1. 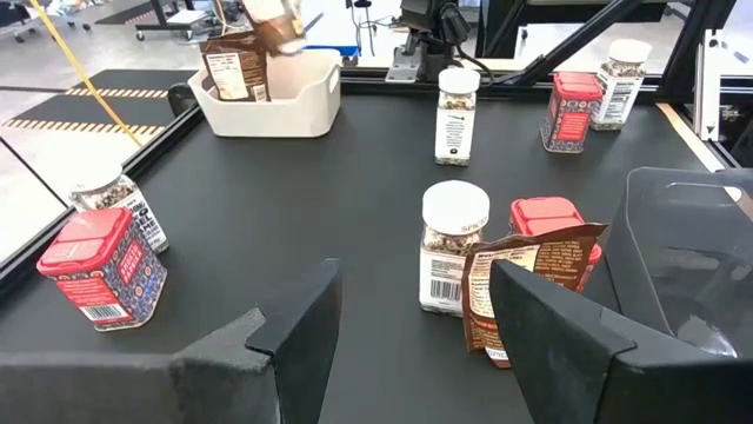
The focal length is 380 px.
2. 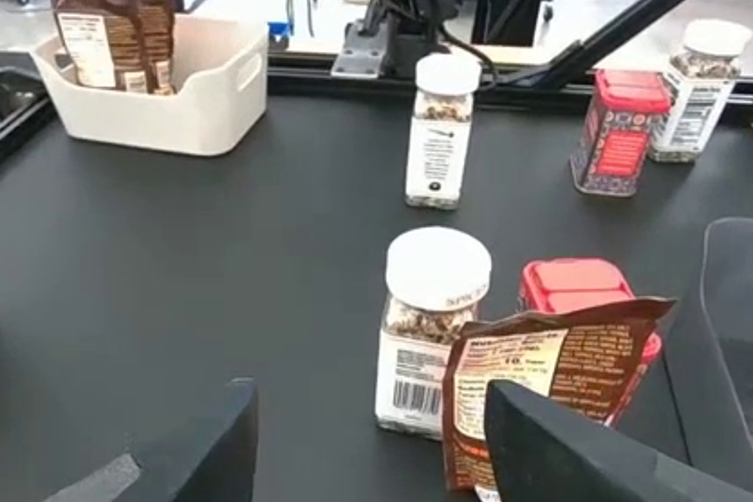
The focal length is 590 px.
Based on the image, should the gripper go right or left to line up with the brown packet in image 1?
right

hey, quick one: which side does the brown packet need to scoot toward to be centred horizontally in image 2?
left

